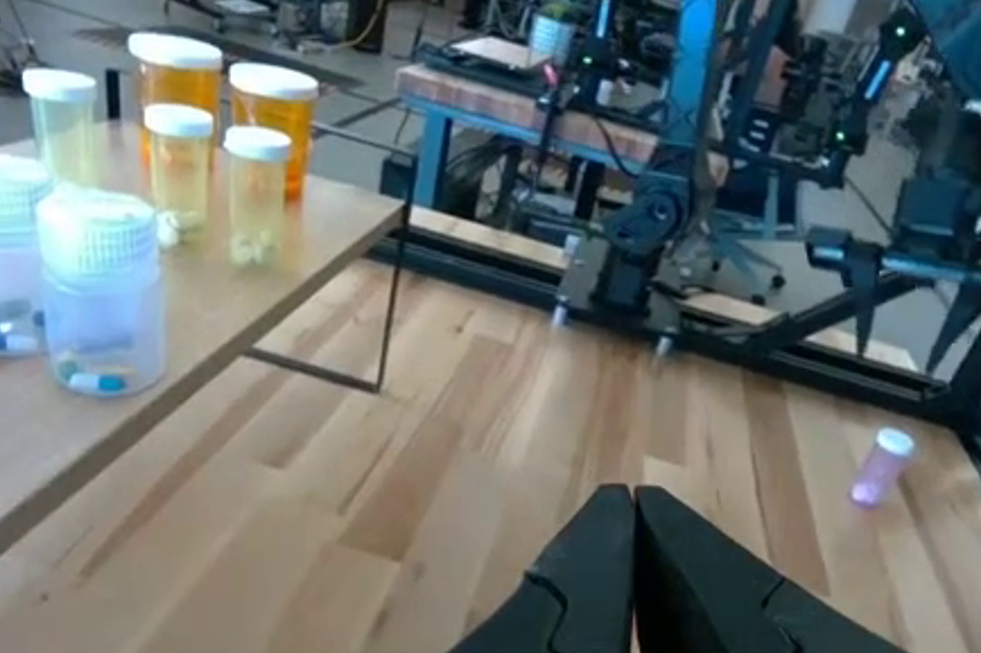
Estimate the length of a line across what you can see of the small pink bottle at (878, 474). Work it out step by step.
True size: about 6.5 cm
Endpoints: (864, 505), (901, 430)
Size in the image = sqrt((901 - 864)^2 + (505 - 430)^2) = 84 px
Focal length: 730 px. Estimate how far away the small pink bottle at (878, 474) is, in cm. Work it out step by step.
Depth = focal length * true size / size in the image = 730 * 6.5 / 84 = 56.5 cm
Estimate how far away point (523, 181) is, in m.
2.678
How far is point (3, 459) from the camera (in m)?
0.210
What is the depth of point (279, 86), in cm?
38.6
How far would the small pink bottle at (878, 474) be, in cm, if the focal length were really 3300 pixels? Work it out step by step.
Depth = focal length * true size / size in the image = 3300 * 6.5 / 84 = 255.4 cm
